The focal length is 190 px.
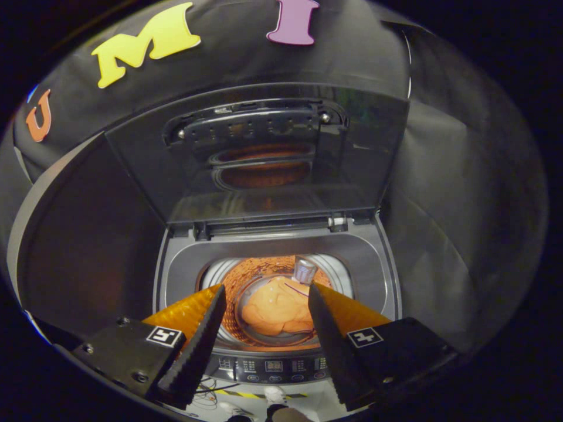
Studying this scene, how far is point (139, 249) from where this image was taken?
10.37 inches

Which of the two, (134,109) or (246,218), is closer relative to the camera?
(246,218)

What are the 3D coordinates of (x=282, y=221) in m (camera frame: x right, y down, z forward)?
(0.001, 0.018, 0.284)

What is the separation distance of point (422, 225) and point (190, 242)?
0.646 metres

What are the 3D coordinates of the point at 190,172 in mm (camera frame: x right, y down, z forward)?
(-121, -59, 227)

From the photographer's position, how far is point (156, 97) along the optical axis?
35.8 centimetres

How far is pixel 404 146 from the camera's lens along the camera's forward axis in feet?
1.505

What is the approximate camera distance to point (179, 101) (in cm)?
14.8

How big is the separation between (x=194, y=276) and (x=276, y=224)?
170mm

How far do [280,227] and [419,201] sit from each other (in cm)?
49.7

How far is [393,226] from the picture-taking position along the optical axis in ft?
1.998

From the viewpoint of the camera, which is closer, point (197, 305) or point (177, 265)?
point (197, 305)

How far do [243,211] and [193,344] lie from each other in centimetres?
23.2

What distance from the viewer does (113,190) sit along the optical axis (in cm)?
20.9

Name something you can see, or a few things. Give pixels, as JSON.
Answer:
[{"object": "orange garment", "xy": [278, 308]}, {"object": "top-loading washing machine", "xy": [360, 258]}, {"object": "drum", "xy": [248, 272]}, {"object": "dark panel", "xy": [90, 240]}, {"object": "small silvery cylinder", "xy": [304, 269]}]

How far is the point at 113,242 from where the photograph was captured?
19.9 cm

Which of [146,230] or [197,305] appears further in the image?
[146,230]

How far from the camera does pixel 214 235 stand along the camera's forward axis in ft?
0.908
